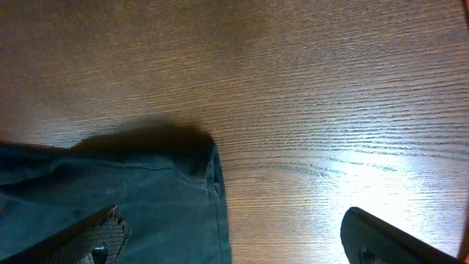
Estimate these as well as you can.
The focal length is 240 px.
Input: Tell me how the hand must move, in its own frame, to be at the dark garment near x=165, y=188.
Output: left 6.0 cm, down 6.1 cm and forward 9.7 cm
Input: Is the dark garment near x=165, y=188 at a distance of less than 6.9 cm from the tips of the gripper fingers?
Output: no
